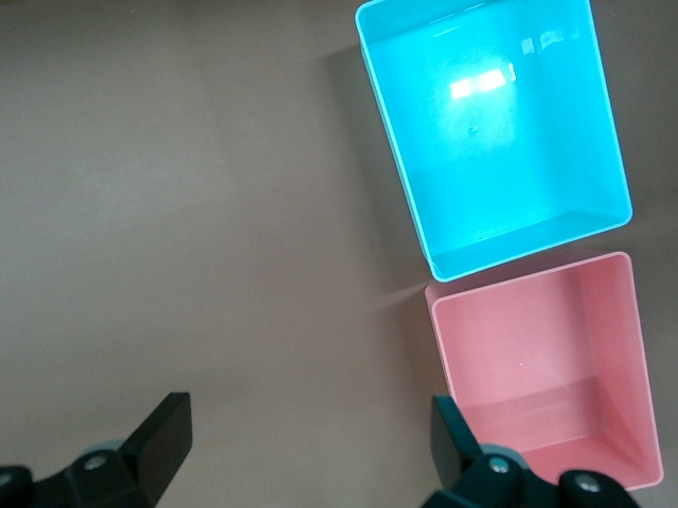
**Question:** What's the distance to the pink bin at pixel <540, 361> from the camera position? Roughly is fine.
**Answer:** around 0.60 m

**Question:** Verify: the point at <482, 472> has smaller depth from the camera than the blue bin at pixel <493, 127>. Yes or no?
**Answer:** yes

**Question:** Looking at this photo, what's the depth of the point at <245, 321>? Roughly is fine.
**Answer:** around 0.59 m

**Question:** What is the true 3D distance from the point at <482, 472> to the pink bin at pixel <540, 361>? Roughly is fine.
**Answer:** around 0.57 m

